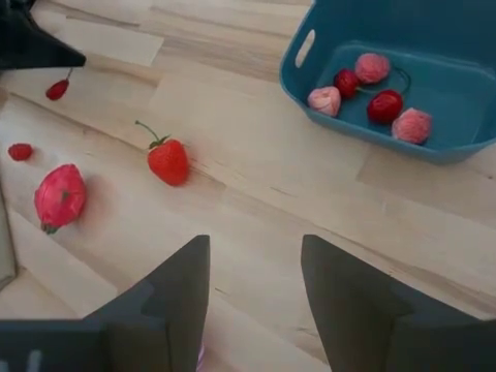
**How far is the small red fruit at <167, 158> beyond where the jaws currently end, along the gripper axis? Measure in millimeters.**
208 mm.

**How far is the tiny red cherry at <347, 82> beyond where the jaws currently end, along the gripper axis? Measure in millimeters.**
191 mm.

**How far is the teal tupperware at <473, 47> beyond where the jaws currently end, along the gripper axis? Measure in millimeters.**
168 mm.

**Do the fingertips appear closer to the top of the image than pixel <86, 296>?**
Yes.

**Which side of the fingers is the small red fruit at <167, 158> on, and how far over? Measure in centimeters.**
Left: 6.8 cm.

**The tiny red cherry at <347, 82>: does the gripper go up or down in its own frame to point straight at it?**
Up.

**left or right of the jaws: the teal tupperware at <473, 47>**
Right.

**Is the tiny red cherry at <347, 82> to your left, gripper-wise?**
No.

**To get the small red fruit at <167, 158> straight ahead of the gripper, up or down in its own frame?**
Down.

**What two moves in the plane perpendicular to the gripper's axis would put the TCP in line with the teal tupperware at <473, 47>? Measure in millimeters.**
Right: 168 mm; up: 67 mm.

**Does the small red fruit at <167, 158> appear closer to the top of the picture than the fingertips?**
Yes.

